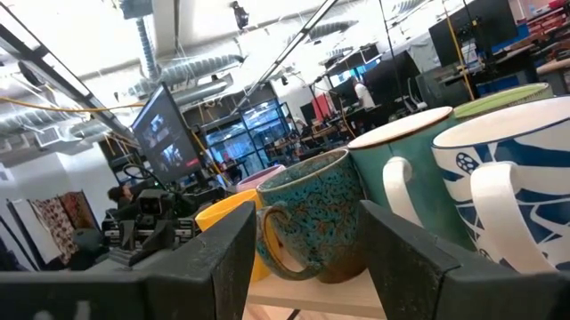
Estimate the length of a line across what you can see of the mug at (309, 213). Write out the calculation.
True size ≈ 12.7 cm
Opposite edges: (309, 159), (311, 277)
Size in pixels = √((311 - 309)² + (277 - 159)²) = 118 px
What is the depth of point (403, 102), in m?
5.083
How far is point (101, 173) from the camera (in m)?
4.419
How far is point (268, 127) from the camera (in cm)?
545.1
